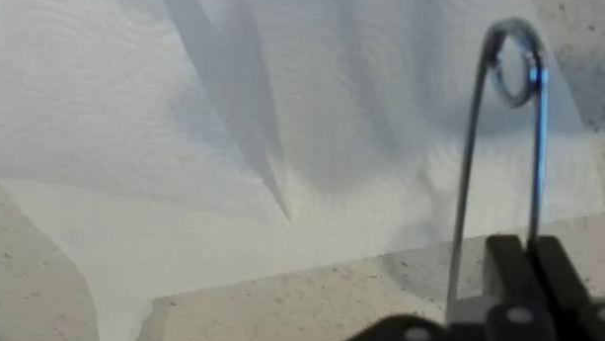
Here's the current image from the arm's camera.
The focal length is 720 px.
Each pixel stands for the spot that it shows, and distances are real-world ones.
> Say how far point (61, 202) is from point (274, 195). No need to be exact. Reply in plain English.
The distance is about 13cm.
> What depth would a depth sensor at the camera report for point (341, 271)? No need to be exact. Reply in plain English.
32cm from the camera.
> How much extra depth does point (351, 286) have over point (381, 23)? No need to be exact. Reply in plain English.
Roughly 9cm.
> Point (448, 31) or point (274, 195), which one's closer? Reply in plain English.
Pretty sure it's point (448, 31).
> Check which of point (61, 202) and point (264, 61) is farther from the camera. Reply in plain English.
I'd go with point (61, 202).
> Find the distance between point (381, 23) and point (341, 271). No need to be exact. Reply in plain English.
Roughly 13cm in a straight line.
